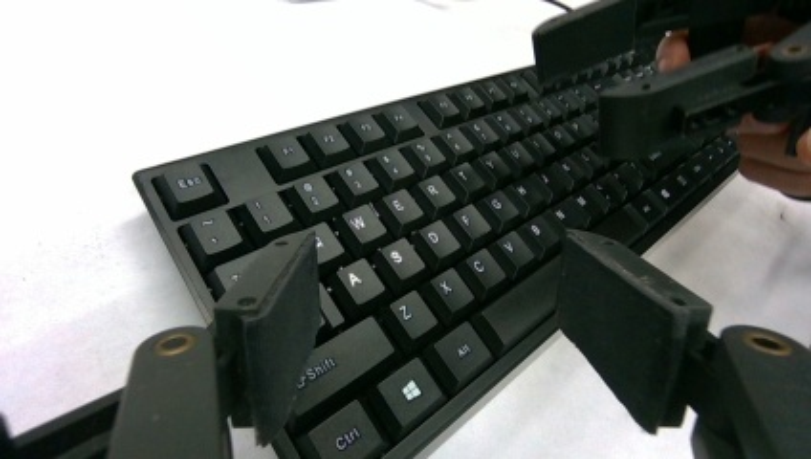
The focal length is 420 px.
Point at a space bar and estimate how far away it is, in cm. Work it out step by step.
Pixel: (507, 320)
Edges: (513, 290), (538, 324)
Size in pixels = √((538 - 513)² + (324 - 290)²) = 42 px
True size ≈ 1.6 cm
Distance = focal length · true size / size in pixels = 420 · 1.6 / 42 = 16.0 cm
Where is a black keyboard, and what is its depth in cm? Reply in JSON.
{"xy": [440, 184], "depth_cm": 17.9}
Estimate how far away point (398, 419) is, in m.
0.124
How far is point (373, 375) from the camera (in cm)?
13.2
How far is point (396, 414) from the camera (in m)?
0.125
